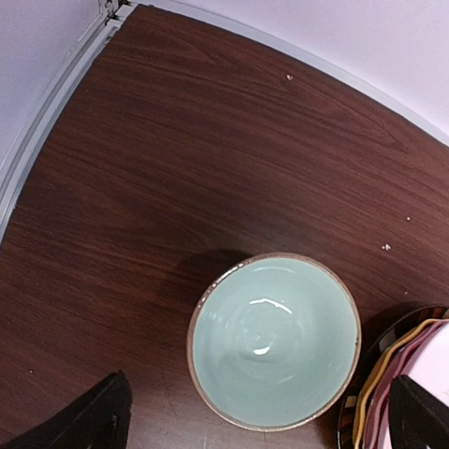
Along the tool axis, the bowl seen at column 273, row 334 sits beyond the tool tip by 4.2 in.
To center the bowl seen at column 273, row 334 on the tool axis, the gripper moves 0.4 in right and 2.7 in down.
